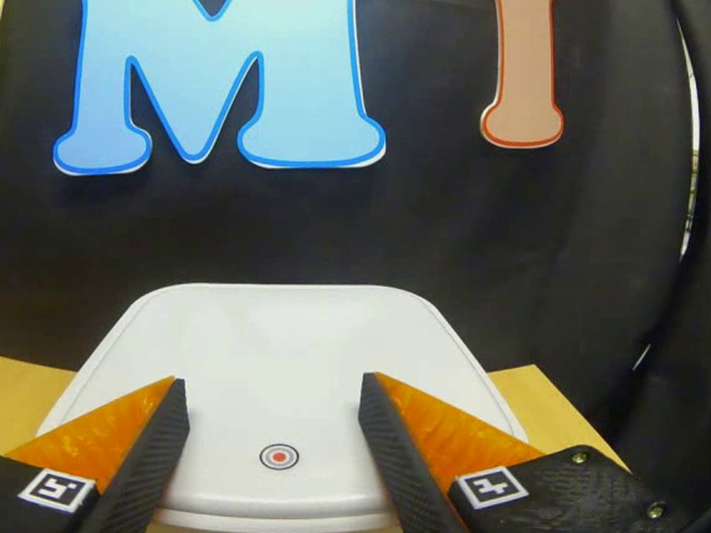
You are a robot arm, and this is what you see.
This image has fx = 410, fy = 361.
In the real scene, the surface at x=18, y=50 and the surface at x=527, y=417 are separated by 87.0 cm, point to point.
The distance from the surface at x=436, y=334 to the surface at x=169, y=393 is 16.4 cm.
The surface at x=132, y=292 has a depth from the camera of 42.4 cm.
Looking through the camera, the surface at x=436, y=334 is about 24.5 cm away.
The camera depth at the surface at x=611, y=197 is 51.2 cm.
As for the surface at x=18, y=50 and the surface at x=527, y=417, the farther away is the surface at x=527, y=417.
